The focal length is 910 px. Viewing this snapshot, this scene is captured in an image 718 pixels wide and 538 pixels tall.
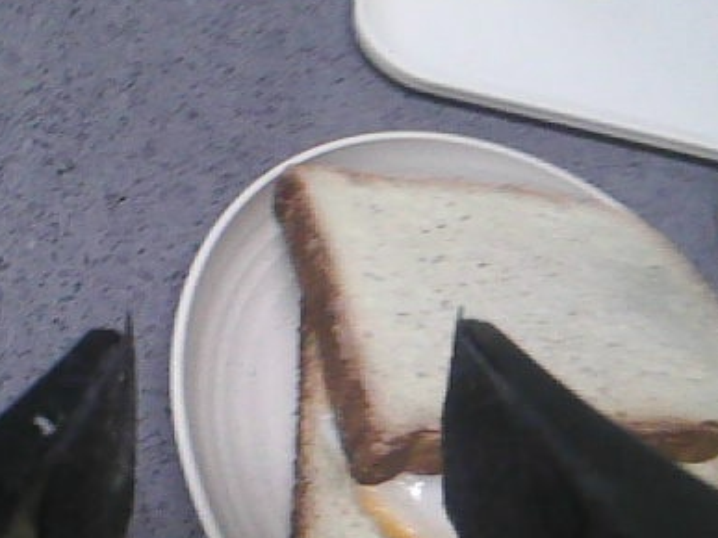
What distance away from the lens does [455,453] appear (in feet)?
0.388

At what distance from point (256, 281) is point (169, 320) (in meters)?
0.031

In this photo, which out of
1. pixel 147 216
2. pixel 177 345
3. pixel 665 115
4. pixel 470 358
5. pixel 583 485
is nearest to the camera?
pixel 583 485

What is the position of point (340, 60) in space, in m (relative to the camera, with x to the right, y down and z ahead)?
(-0.007, -0.087, 0.374)

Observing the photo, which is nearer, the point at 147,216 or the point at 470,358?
the point at 470,358

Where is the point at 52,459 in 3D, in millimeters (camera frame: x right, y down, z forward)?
(-28, 17, 84)

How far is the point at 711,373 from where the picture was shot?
287mm

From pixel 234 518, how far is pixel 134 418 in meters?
0.150

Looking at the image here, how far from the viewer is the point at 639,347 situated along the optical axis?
285mm

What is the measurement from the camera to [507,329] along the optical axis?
269 millimetres

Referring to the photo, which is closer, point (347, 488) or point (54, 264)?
point (347, 488)

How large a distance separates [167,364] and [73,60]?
125mm

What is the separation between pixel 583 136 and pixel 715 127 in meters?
0.071

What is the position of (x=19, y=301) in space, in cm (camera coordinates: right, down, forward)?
(-10.4, 1.0, 27.6)

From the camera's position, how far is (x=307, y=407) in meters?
0.272

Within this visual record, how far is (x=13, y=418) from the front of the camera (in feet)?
0.293

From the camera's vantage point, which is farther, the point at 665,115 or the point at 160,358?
the point at 665,115

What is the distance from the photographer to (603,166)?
1.286 ft

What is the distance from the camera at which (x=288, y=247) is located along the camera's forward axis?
1.022 ft

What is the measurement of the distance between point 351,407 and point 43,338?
0.100 meters

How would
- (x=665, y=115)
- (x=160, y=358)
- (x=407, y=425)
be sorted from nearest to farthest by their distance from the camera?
(x=407, y=425) < (x=160, y=358) < (x=665, y=115)

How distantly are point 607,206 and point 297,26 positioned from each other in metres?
0.145

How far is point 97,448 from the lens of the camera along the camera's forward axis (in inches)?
3.82
